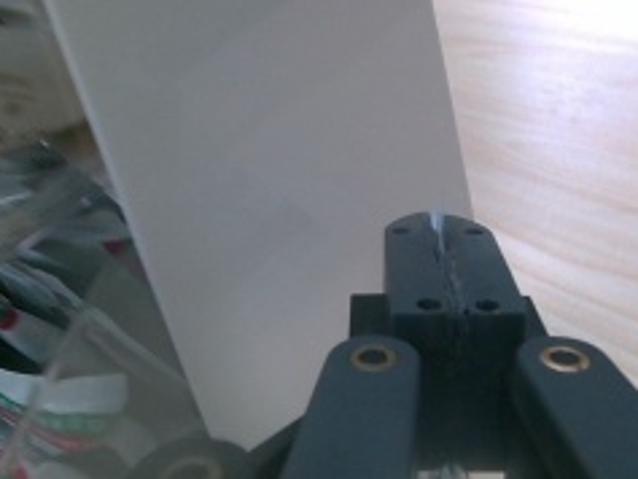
[INFO] the flat pale card at 257,149 depth value (inches): 5
[INFO] the surface at 302,22 observed depth (inches): 5
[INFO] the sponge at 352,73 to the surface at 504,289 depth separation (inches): sponge not visible
[INFO] the surface at 612,232 range from camera (inches): 9
